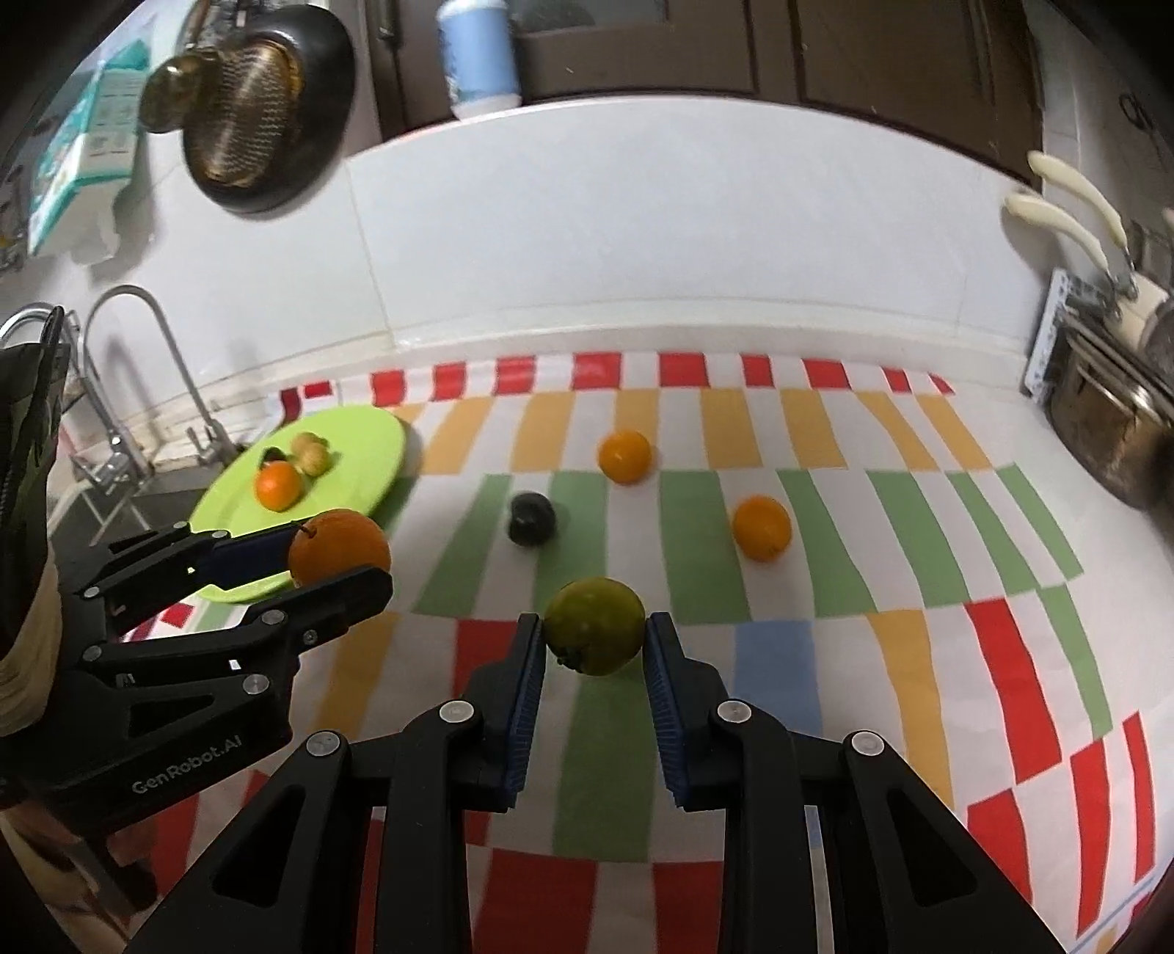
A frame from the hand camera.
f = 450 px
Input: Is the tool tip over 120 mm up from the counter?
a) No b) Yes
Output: a
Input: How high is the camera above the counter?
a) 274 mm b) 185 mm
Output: b
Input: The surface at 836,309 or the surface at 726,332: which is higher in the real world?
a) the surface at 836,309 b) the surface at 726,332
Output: a
